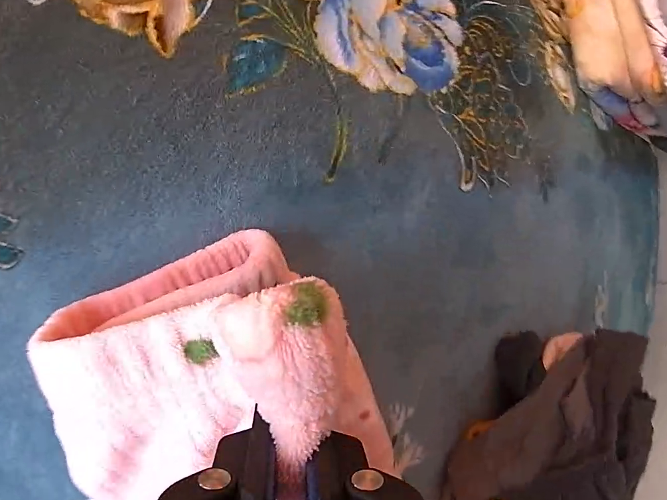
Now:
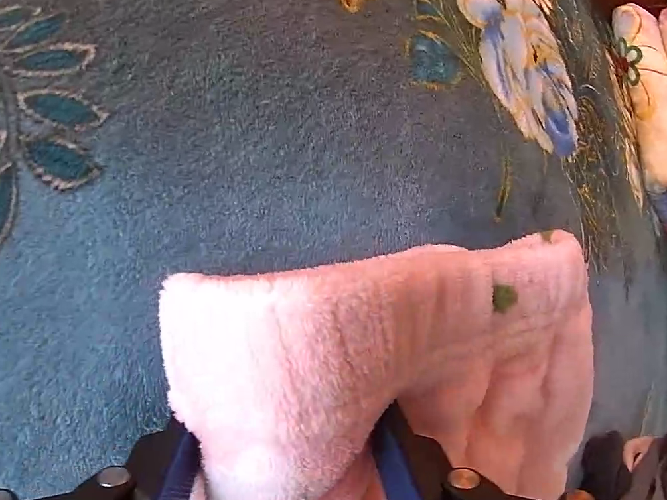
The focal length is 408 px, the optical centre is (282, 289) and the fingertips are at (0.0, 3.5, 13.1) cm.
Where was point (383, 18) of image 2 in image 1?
[200, 45]
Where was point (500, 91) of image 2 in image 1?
[339, 57]
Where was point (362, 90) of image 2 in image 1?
[178, 128]
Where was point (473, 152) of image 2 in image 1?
[297, 132]
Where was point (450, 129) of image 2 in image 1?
[270, 121]
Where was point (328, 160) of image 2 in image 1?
[155, 194]
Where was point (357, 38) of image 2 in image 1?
[174, 80]
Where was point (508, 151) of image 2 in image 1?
[345, 114]
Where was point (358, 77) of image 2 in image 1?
[174, 119]
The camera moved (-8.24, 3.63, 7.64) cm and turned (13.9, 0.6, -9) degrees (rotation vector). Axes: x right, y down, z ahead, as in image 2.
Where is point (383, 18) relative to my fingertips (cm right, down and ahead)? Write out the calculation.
In image 1: (200, 45)
Lens distortion: too large to triangulate
Depth by eye ≈ 16.4 cm
Right of the camera ≈ 5.0 cm
Down from the camera ≈ -13.4 cm
From the fingertips = (right, down, depth) - fingertips = (5.0, -13.4, 16.4) - (0.0, 3.5, 13.1) = (5.0, -16.9, 3.3) cm
Between the fingers? no
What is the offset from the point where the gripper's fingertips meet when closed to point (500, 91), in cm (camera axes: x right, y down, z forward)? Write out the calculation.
In image 1: (339, 57)
Lens distortion: too large to triangulate
Depth by eye ≈ 21.4 cm
Right of the camera ≈ 14.2 cm
Down from the camera ≈ -12.9 cm
From the fingertips = (right, down, depth) - fingertips = (14.2, -12.9, 21.4) - (0.0, 3.5, 13.1) = (14.2, -16.4, 8.3) cm
Between the fingers? no
